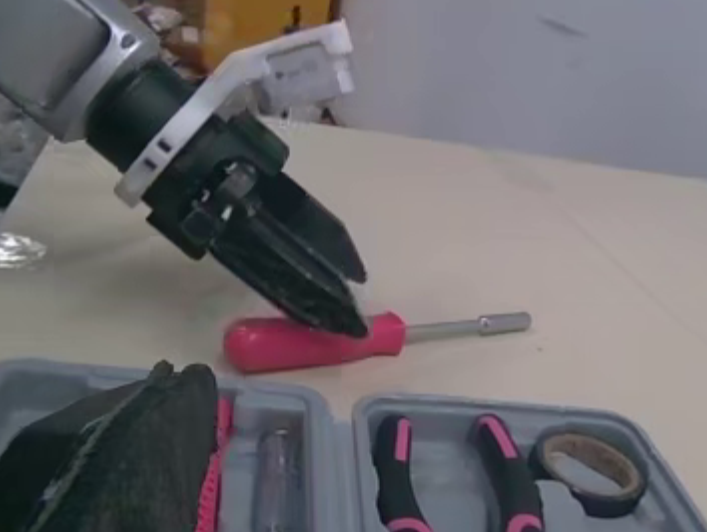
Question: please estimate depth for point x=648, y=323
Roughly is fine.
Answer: 46 centimetres.

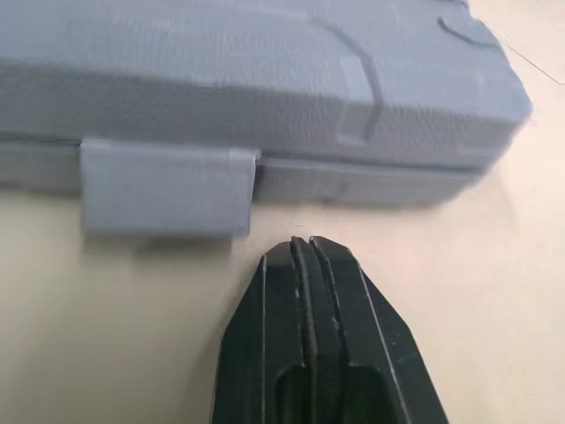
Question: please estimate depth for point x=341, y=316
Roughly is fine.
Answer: 6 centimetres.

